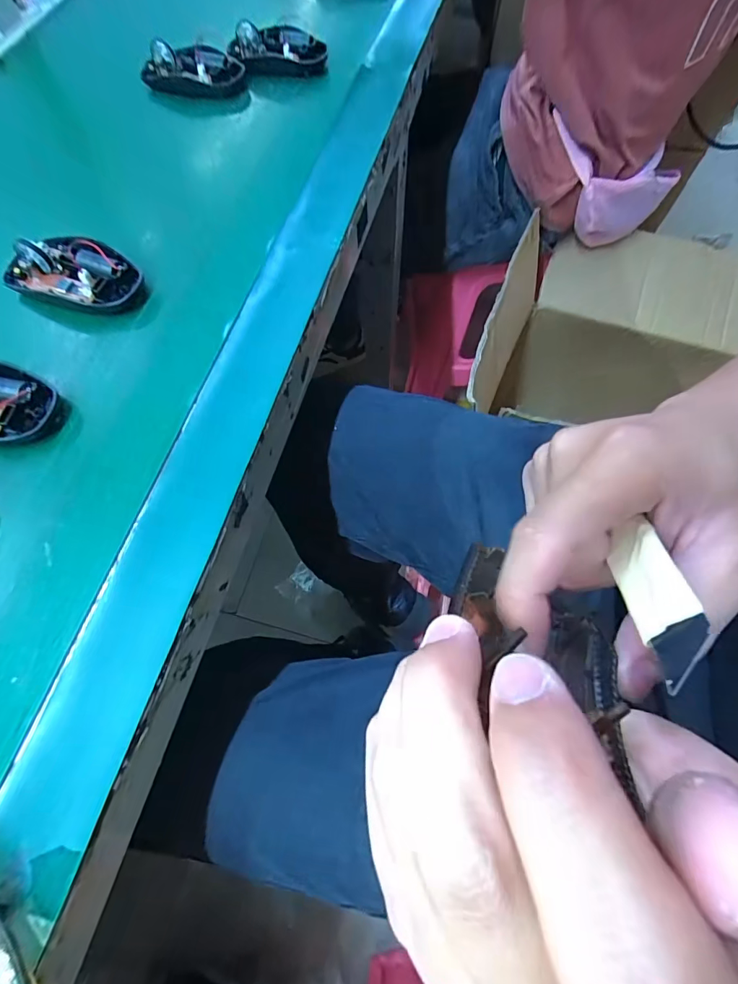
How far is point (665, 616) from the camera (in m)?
0.127
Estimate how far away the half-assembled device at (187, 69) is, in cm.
41.6
